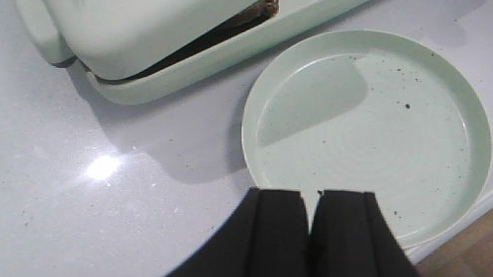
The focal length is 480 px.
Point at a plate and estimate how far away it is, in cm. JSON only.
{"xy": [356, 109], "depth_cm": 38.4}
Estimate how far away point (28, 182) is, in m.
0.35
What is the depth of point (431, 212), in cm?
34.3
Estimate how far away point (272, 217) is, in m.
0.10
